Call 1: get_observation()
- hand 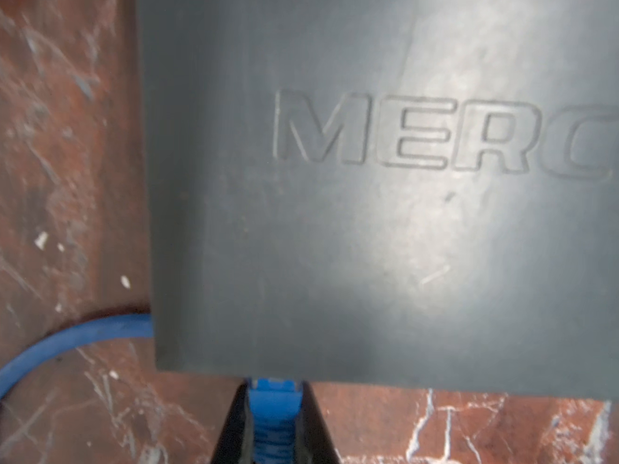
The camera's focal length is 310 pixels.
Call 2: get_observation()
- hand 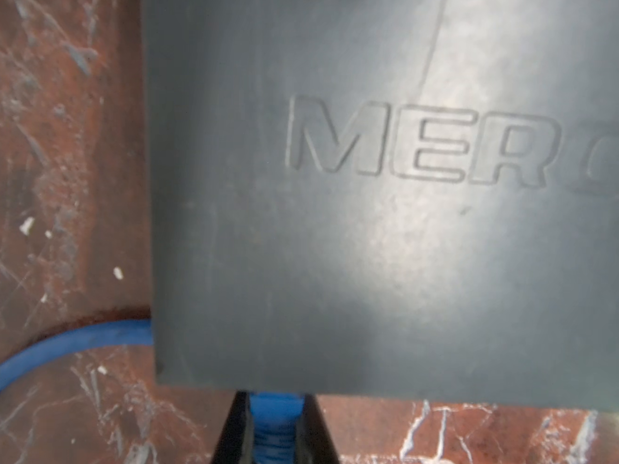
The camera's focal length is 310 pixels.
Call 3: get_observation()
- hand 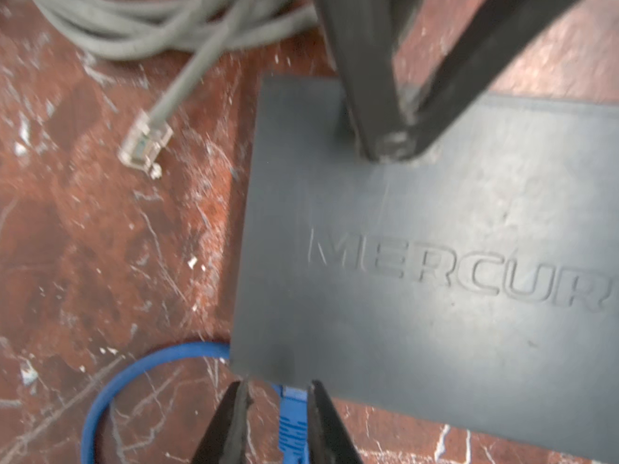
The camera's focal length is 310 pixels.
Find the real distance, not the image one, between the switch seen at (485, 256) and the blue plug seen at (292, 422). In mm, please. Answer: 90
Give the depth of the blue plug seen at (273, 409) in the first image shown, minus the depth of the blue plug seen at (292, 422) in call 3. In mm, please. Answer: -46
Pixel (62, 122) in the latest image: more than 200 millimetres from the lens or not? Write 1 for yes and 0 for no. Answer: 0
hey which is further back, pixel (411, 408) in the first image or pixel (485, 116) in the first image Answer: pixel (411, 408) in the first image
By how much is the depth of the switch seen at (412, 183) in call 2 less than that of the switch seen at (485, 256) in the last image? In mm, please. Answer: 42
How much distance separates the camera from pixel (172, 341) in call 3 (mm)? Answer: 145
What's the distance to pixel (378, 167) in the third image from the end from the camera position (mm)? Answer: 66
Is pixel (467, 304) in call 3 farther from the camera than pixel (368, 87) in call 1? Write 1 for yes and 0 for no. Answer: 1
